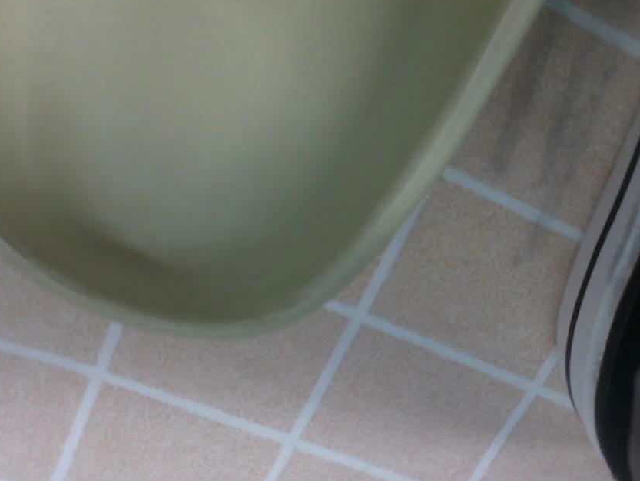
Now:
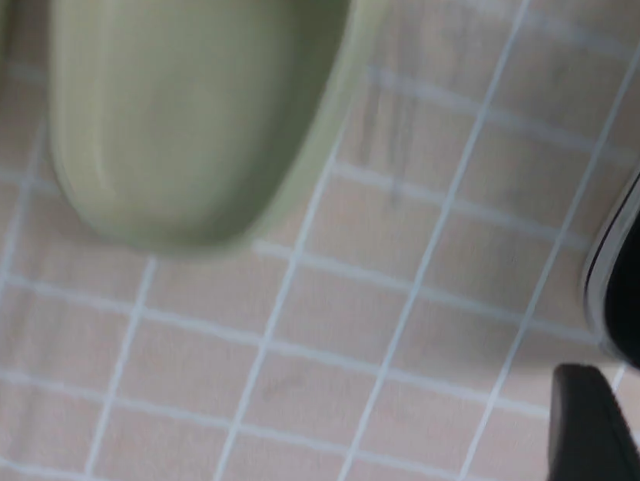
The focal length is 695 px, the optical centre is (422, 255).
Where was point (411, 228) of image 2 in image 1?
[551, 291]
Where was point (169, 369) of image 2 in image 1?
[142, 464]
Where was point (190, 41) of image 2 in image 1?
out of view
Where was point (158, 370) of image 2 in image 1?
[125, 463]
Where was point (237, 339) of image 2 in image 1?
[253, 430]
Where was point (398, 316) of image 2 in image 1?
[507, 420]
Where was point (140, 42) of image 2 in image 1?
out of view
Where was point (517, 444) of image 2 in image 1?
out of view
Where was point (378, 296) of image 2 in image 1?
[481, 388]
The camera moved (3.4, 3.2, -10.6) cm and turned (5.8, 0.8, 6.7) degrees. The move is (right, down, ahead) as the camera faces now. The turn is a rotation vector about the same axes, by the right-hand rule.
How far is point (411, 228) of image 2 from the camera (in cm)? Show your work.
In image 1: (551, 291)
Lens distortion: small
With the camera's turn undone = (551, 291) rotated by (-5.8, -0.8, -6.7) degrees = (550, 347)
Disparity in x = 550 - 411 = 139 px
Pixels from centre = 550 - 422 = 128 px
Depth = (focal length * move right - pixels from centre * move ahead) / disparity = (695 * 3.4 - 128 * (-10.6)) / 139 = (2363 - (-1356.8)) / 139 = 3719.8 / 139 = 26.8 cm
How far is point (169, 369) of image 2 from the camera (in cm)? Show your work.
In image 1: (142, 464)
Lens distortion: small
With the camera's turn undone = (142, 464) rotated by (-5.8, -0.8, -6.7) degrees = (151, 579)
Disparity in y = 579 - 369 = 210 px
Pixels from centre = 579 - 255 = 324 px
Depth = (focal length * move down - pixels from centre * move ahead) / disparity = (695 * 3.2 - 324 * (-10.6)) / 210 = (2224 - (-3434.4)) / 210 = 5658.4 / 210 = 26.9 cm
